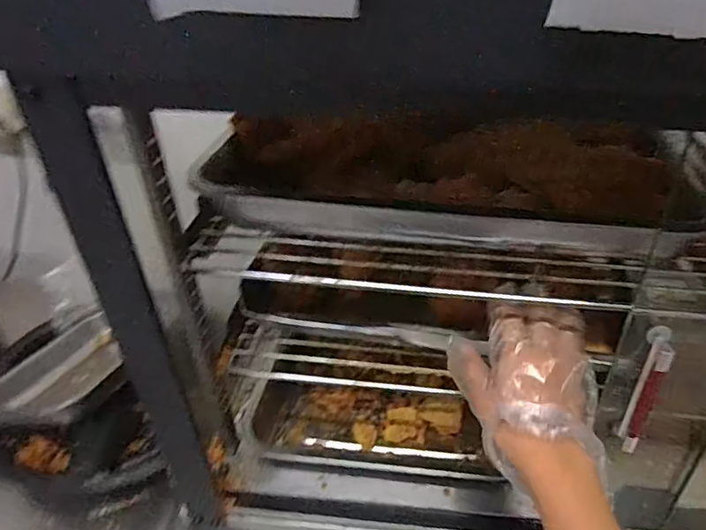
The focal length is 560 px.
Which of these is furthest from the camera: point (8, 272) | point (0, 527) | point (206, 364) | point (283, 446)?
point (8, 272)

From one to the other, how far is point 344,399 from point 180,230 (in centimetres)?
29.3

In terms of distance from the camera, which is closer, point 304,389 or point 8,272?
point 304,389

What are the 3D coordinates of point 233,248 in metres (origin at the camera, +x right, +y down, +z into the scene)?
(-0.098, -0.013, 0.467)

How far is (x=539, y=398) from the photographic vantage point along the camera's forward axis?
36.7 cm

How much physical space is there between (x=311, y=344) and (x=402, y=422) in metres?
0.150

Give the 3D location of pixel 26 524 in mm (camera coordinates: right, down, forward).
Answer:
(-421, 336, 754)

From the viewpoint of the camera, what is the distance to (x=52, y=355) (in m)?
0.803

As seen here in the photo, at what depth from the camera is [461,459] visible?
1.832 feet

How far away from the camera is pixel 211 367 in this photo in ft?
1.742

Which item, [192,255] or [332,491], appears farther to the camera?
[332,491]

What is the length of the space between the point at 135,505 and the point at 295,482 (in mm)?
262

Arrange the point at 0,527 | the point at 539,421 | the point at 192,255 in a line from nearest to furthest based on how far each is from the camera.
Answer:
the point at 539,421 < the point at 192,255 < the point at 0,527

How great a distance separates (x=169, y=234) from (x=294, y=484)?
0.288 meters

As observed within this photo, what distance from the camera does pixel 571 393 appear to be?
375mm

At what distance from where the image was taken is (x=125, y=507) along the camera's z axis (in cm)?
70.0

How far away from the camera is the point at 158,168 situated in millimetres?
411

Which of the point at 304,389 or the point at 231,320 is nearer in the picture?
the point at 231,320

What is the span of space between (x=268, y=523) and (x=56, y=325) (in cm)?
48.5

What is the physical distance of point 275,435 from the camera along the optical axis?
0.601m

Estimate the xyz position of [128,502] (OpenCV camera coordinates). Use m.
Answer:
(-0.274, 0.290, 0.703)

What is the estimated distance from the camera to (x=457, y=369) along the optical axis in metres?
0.426

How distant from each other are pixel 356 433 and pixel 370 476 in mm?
46
